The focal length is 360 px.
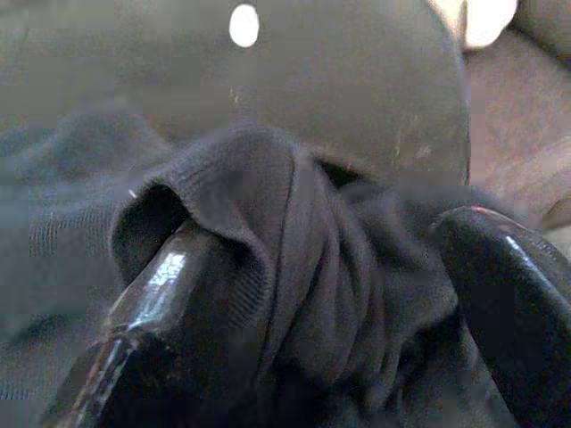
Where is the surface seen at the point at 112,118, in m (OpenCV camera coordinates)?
(-0.098, -0.053, 0.205)

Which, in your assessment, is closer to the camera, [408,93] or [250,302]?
[250,302]

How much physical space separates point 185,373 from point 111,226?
3.4 centimetres

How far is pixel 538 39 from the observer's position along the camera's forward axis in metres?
0.599

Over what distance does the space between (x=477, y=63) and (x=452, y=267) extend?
62.8 centimetres

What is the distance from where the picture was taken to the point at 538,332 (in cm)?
6.4

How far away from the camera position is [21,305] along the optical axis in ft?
0.345

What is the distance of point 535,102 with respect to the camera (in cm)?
54.2

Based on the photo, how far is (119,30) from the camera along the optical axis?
0.251 meters

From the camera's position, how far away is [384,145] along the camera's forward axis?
0.978 ft

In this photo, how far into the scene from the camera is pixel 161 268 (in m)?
0.065

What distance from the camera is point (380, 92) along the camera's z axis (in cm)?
27.7

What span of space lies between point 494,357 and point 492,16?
60.4 cm

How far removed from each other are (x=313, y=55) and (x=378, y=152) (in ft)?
0.309

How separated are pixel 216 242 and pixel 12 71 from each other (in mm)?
282

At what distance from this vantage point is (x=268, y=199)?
9.6 centimetres

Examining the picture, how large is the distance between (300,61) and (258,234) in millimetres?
209

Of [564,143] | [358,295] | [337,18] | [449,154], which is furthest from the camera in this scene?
[564,143]

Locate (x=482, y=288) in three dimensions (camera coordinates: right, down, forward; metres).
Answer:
(0.044, 0.017, 0.080)

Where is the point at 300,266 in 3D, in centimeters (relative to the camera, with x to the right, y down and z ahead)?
(0.4, 1.5, 9.7)

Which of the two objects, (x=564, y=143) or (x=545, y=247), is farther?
(x=564, y=143)

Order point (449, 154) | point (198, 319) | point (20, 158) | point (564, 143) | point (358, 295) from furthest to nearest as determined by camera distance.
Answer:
point (564, 143) → point (449, 154) → point (20, 158) → point (358, 295) → point (198, 319)
